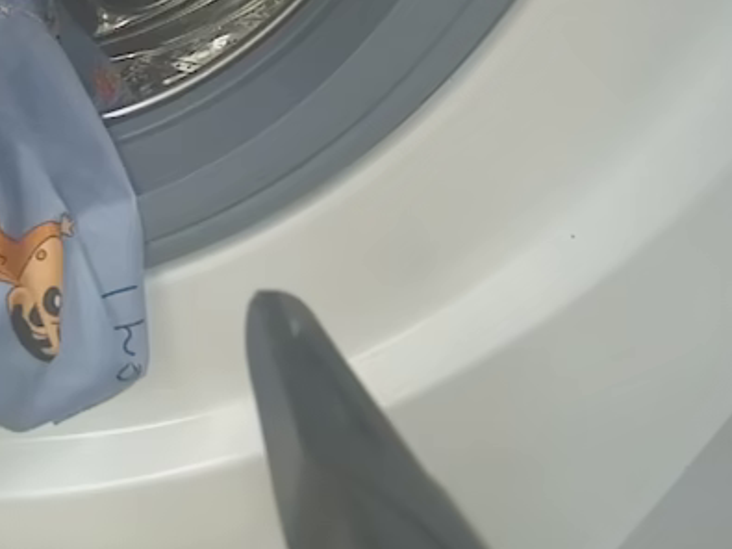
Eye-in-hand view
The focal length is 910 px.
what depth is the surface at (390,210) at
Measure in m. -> 0.274m
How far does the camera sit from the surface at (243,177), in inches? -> 10.0in
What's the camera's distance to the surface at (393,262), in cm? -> 28.5cm
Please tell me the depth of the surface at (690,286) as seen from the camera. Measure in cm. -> 29.8cm
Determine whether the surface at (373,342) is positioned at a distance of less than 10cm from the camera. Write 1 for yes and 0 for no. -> 0
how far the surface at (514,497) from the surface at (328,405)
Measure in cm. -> 27.7cm
